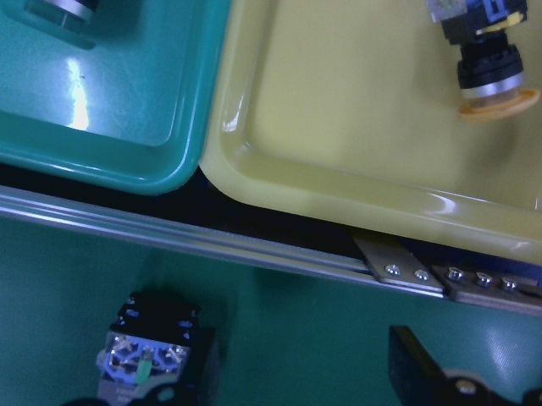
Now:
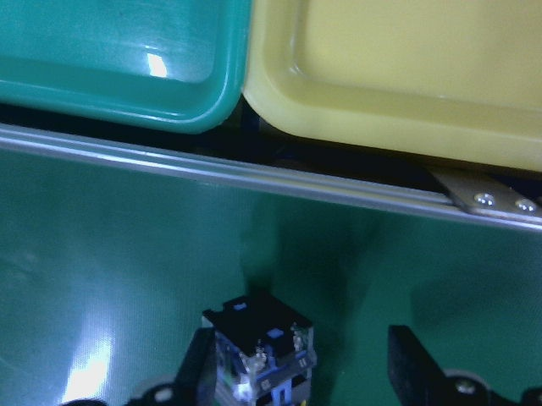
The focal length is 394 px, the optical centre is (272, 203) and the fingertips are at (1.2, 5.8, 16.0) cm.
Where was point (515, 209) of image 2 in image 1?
[414, 278]
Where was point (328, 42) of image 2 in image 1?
[273, 122]
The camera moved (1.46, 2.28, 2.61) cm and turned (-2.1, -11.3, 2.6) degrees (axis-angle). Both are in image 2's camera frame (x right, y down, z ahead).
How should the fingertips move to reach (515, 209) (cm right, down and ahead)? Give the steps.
In image 1: (414, 278)
Lens distortion: small
Corrected for the turn = (414, 278) rotated by (2.1, 11.3, -2.6) degrees = (512, 261)
Shift in y = 261 − 209 = 52 px
Pixels from centre = 261 − 203 = 58 px
Depth = (focal length × move down − pixels from centre × move ahead) / shift = (394 × 2.28 − 58 × 2.61) / 52 = (898.32 − 151.38) / 52 = 746.94 / 52 = 14.4 cm
Right of the camera = (x − centre x) × depth / focal length = (515 − 272) × 14.4 / 394 = 8.9 cm
Down from the camera = (y − centre y) × depth / focal length = (209 − 203) × 14.4 / 394 = 0.2 cm
Offset = (right, down, depth) − fingertips = (8.9, 0.2, 14.4) − (1.2, 5.8, 16.0) = (7.7, -5.6, -1.6) cm
Would the fingertips close on that exact spot? no
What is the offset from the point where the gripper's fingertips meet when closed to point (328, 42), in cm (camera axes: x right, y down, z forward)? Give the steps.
In image 1: (273, 122)
Lens distortion: small
Corrected for the turn = (273, 122) rotated by (2.1, 11.3, -2.6) degrees = (348, 103)
Shift in y = 103 − 42 = 61 px
Pixels from centre = 103 − 203 = -100 px
Depth = (focal length × move down − pixels from centre × move ahead) / shift = (394 × 2.28 − (-100) × 2.61) / 61 = (898.32 − (-261)) / 61 = 1159.32 / 61 = 19.0 cm
Right of the camera = (x − centre x) × depth / focal length = (328 − 272) × 19.0 / 394 = 2.7 cm
Down from the camera = (y − centre y) × depth / focal length = (42 − 203) × 19.0 / 394 = -7.8 cm
Offset = (right, down, depth) − fingertips = (2.7, -7.8, 19.0) − (1.2, 5.8, 16.0) = (1.5, -13.6, 3.0) cm
Would the fingertips close on that exact spot? no
